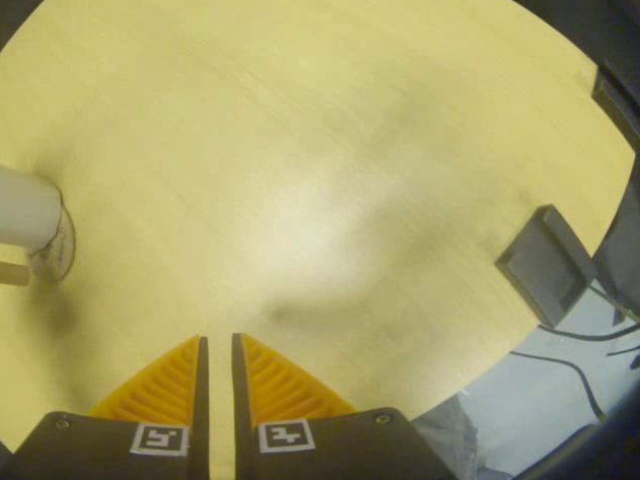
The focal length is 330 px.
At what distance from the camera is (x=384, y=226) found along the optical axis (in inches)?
9.38

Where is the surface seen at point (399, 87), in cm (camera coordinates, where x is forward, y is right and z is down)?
(23.5, 7.1, -13.0)

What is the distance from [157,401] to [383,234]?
190mm

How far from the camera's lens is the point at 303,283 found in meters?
0.245

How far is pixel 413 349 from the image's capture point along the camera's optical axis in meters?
0.234

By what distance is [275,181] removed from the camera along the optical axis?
248 mm

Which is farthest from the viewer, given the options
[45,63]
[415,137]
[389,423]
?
[45,63]

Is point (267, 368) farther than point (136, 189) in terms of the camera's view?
No

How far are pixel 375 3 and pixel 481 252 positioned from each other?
0.827 feet

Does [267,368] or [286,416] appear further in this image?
[267,368]

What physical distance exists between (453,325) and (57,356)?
0.410 metres

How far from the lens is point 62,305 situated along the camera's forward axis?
27.6 cm

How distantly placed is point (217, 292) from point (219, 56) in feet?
0.786

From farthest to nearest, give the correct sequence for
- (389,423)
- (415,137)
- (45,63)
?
(45,63) → (415,137) → (389,423)

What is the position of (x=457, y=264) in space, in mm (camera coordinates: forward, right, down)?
(231, 103, 20)

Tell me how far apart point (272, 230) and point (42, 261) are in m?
0.274

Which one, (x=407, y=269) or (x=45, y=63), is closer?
(x=407, y=269)

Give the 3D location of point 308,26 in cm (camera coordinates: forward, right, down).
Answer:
(24.4, 0.8, -21.1)

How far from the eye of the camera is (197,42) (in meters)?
0.257

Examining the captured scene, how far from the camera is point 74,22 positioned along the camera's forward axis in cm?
28.2

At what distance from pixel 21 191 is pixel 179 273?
0.181m

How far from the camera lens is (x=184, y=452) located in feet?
0.204

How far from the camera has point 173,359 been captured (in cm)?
11.5
